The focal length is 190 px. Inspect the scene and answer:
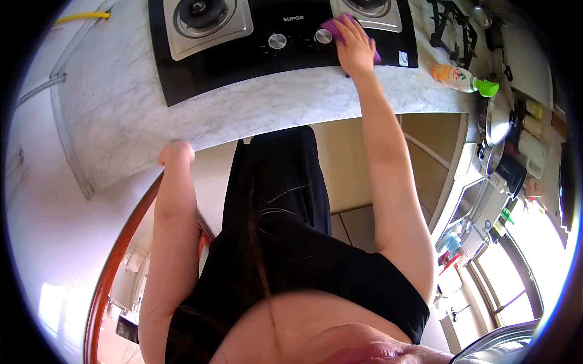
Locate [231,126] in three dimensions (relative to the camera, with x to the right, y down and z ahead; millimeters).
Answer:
(-147, -158, 444)

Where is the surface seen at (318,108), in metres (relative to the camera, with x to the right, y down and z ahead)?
(0.077, -0.203, 0.442)

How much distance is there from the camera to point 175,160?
36.6cm

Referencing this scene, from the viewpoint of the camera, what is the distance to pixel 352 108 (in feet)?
1.470

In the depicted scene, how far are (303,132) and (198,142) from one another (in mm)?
522

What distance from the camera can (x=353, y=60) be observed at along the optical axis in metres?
0.308

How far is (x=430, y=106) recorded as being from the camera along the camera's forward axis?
44.8cm

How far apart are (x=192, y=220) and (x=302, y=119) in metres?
0.349

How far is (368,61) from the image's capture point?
30.8 cm

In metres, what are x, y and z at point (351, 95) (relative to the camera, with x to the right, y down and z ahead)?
(0.168, -0.244, 0.429)

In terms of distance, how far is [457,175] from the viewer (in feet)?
2.092

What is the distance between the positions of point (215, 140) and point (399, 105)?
53.9 centimetres

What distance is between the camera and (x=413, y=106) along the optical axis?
0.445 metres

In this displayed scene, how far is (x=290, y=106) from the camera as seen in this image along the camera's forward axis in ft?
1.419

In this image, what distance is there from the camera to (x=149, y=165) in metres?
0.484
